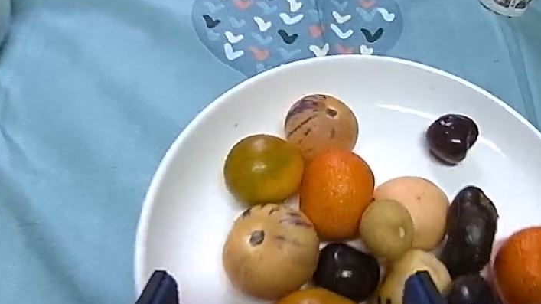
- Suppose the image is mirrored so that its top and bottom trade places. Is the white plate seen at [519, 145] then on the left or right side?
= right
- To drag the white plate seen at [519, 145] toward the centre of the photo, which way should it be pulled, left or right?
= left
